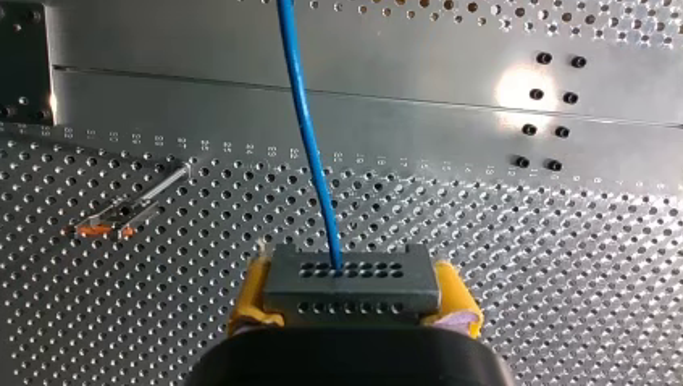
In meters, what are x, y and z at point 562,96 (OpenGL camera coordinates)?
(0.193, 0.084, -0.427)

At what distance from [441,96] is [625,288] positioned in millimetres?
269

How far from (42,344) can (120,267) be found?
0.123 m

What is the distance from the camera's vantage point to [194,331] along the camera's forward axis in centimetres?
49.1

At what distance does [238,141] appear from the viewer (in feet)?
1.437

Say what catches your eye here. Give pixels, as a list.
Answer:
- grey connector (351, 281)

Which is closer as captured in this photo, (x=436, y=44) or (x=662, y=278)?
(x=436, y=44)

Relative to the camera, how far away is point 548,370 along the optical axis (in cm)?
50.6

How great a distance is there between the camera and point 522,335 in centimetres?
49.5

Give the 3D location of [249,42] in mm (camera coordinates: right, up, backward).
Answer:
(-78, 126, -415)

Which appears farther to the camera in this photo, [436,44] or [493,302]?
[493,302]

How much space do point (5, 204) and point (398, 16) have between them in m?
0.393

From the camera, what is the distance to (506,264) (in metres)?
0.472

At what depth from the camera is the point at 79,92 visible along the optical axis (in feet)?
1.397

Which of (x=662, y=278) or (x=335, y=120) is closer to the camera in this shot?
(x=335, y=120)

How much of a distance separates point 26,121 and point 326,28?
0.894 ft

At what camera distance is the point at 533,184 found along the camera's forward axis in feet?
1.475

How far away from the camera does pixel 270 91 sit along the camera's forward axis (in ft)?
1.397
